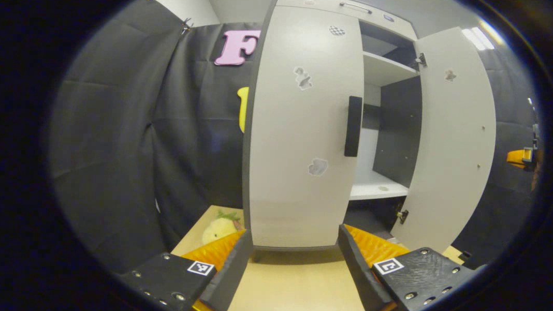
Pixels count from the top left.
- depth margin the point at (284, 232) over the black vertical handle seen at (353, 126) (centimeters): 10.4
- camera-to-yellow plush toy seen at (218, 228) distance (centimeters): 49.9
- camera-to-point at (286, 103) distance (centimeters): 36.2
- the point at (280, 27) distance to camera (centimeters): 31.3
